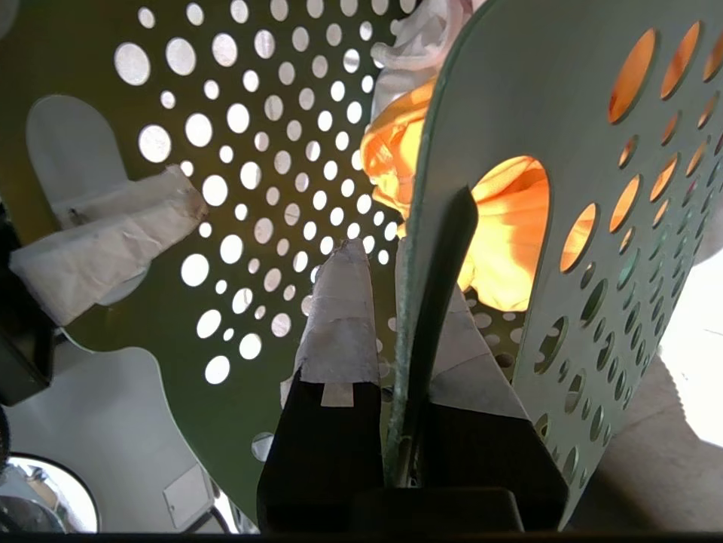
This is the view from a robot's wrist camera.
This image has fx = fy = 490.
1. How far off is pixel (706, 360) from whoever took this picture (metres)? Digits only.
0.454
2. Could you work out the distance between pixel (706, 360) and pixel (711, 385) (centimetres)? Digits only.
2.3
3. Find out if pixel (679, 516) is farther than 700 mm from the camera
nope
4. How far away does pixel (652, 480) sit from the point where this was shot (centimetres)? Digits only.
51.6
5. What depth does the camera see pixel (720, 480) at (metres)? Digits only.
0.471
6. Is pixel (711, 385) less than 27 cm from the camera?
nope
